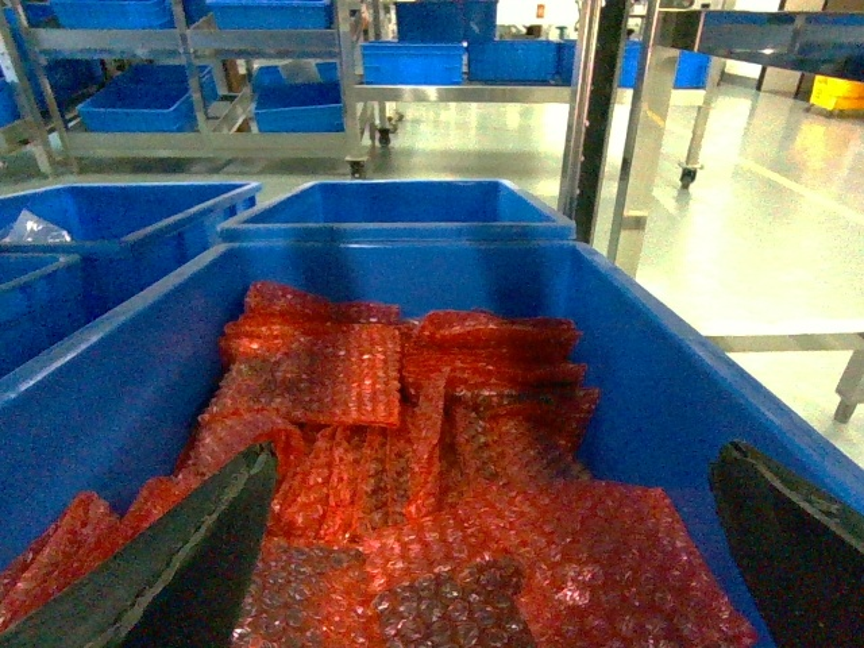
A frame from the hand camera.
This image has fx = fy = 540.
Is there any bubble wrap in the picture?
Yes, there is bubble wrap in the picture.
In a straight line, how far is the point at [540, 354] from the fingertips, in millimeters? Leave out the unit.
353
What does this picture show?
It shows a gripper's view into a blue bin full of red bubble-wrap packages, with racks of blue bins behind it.
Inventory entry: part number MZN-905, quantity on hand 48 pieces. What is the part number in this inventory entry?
The part number is MZN-905.
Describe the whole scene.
A large blue bin in the foreground holds a pile of red bubble-wrap packages, with two dark gripper fingers reaching in from the sides. More blue bins sit nearby and on metal racks in the background. The room has a pale, shiny floor and looks like a warehouse or workshop.
